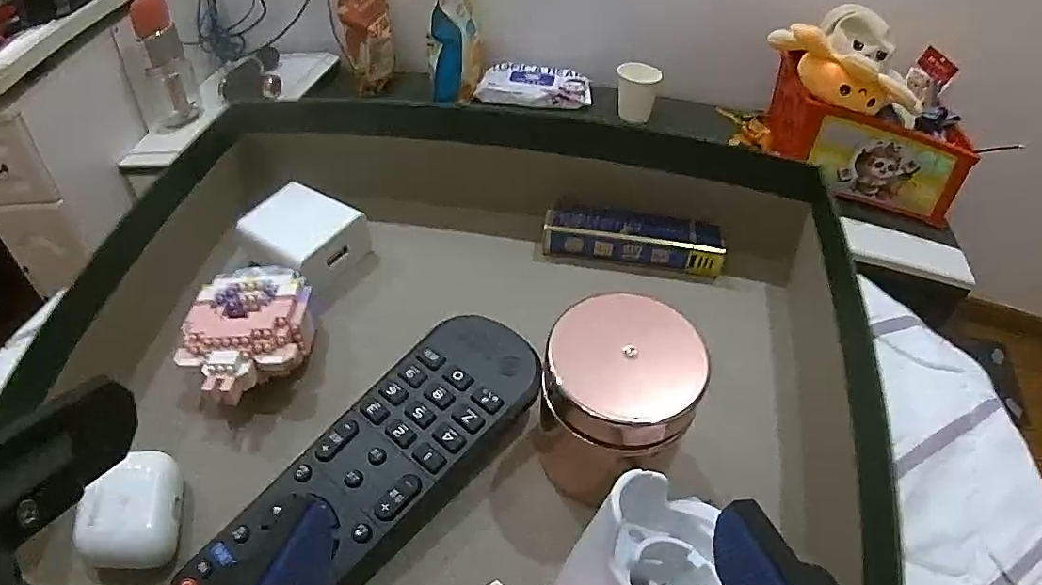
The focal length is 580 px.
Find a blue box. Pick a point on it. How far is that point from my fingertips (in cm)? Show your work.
Where the fingertips would meet: at (524, 516), depth ≈ 12.9 cm
Blue box: at (634, 239), depth ≈ 24.2 cm
Ahead = object depth - fingertip depth = 24.2 - 12.9 = 11.3 cm
Right of the fingertips ≈ 4.8 cm
Down from the fingertips ≈ -8.7 cm
Total distance = sqrt(ahead^2 + right^2 + down^2) = sqrt(11.3^2 + 4.8^2 + (-8.7)^2) = 15.0 cm
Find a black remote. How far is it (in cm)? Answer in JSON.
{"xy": [390, 446], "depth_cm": 17.8}
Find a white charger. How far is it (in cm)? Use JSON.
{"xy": [305, 234], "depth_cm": 22.8}
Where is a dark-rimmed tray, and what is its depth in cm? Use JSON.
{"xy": [879, 465], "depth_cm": 13.6}
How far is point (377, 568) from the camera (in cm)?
16.7
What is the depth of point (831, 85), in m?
0.66
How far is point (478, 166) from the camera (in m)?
0.25
